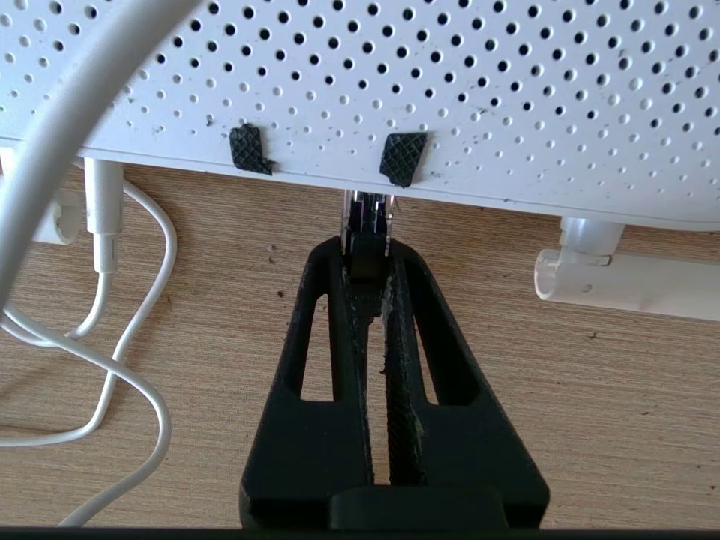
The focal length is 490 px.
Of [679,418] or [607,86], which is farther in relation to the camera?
[679,418]

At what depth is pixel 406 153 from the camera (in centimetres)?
10.2

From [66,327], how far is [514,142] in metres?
0.147

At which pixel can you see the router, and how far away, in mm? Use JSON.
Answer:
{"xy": [441, 98], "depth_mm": 98}

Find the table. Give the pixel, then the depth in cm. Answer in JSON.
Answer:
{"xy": [590, 413], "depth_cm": 19.1}

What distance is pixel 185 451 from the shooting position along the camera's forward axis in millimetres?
175

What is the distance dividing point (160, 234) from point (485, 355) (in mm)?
118

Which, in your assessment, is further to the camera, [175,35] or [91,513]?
[91,513]

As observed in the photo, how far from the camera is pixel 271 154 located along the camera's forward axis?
0.337 ft

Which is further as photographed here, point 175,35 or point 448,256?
point 448,256

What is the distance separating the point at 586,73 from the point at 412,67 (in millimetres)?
35

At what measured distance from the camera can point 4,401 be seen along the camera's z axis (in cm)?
16.9

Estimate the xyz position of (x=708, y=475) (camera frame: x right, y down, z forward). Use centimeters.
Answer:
(14.1, 8.3, 20.7)

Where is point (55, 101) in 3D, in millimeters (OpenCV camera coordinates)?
(-62, -35, 95)

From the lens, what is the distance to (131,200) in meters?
0.142

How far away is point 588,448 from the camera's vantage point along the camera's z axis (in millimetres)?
196

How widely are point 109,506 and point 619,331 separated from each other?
0.678 feet

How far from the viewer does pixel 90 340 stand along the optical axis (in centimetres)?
15.7

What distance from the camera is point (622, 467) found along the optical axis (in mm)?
201
